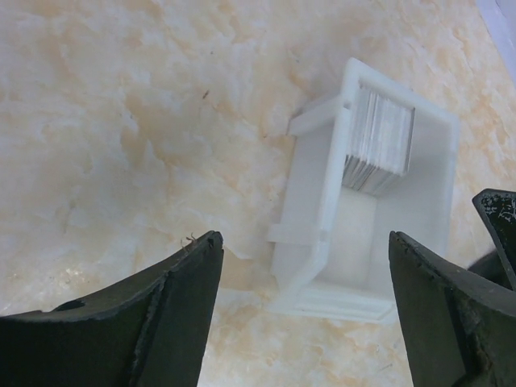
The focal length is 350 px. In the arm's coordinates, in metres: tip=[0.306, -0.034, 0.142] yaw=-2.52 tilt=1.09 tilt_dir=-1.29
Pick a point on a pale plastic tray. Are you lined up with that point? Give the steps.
Pale plastic tray: pixel (330, 234)
Where the gripper would land if it went straight down: (211, 237)
Error right in the image ≈ 0.050 m
Error up in the image ≈ 0.002 m
Image right, in the arm's axes = (cos(yaw), sin(yaw)) = (cos(-2.52), sin(-2.52)) = (-0.813, -0.582)
Image up, in the arm's axes = (-sin(yaw), cos(yaw)) = (0.582, -0.813)
Move = error right · image right + error up · image up = 0.050 · (-0.813, -0.582) + 0.002 · (0.582, -0.813) = (-0.039, -0.031) m
Target = tip + move = (0.306, -0.034) + (-0.039, -0.031) = (0.267, -0.065) m
Length of the move = √((-0.039)² + (-0.031)²) = 0.050 m
Lined up (within 0.02 m)? 0.050 ≥ 0.02, so no
